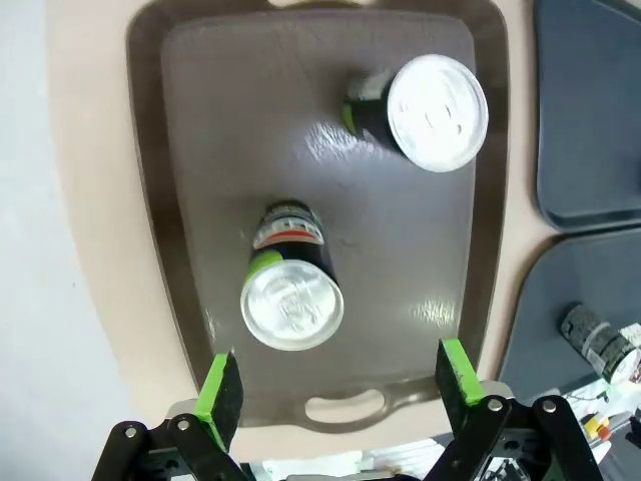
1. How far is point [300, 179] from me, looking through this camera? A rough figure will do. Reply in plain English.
Point [300, 179] appears at a camera distance of 0.28 meters.
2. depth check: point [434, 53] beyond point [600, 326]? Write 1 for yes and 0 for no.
0
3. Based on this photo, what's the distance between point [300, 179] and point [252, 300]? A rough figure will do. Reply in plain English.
As the crow flies, point [300, 179] to point [252, 300] is 0.13 meters.
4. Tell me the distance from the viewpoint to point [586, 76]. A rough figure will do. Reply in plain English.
The picture puts point [586, 76] at a depth of 0.27 meters.
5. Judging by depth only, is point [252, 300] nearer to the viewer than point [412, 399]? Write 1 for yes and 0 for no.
1
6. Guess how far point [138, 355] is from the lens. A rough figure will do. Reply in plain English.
Looking through the camera, point [138, 355] is about 0.33 meters away.
